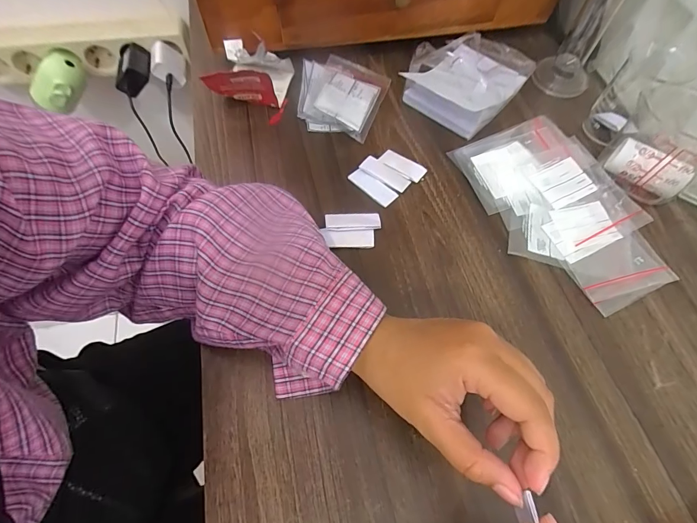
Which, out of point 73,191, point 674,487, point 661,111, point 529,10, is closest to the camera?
point 73,191

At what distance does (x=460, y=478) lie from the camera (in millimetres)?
229

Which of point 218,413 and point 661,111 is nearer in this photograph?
point 218,413

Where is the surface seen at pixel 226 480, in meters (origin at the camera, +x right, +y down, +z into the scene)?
(-0.075, 0.135, 0.226)

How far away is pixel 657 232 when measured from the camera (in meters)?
0.32

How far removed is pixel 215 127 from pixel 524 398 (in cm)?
35.6

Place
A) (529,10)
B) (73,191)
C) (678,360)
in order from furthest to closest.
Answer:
(529,10) → (678,360) → (73,191)

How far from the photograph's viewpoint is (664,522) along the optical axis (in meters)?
0.22

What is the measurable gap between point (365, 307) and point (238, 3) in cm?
31.5

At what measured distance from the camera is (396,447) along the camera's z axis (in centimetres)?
23.6

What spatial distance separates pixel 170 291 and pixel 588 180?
14.26 inches

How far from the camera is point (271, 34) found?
376 millimetres

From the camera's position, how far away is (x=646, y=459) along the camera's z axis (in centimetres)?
23.3

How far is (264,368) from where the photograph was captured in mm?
258

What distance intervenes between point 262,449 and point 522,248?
9.84 inches

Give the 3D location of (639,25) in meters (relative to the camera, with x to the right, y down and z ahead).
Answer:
(0.277, -0.224, 0.349)

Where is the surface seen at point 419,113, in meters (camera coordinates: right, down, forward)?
(0.074, -0.154, 0.384)

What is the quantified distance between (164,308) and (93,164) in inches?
4.03

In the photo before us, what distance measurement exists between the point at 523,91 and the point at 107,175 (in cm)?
39.9

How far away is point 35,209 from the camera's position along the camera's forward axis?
0.626 ft

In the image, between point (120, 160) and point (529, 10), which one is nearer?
point (120, 160)

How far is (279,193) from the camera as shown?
27.9 cm

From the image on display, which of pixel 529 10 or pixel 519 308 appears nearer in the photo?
pixel 519 308
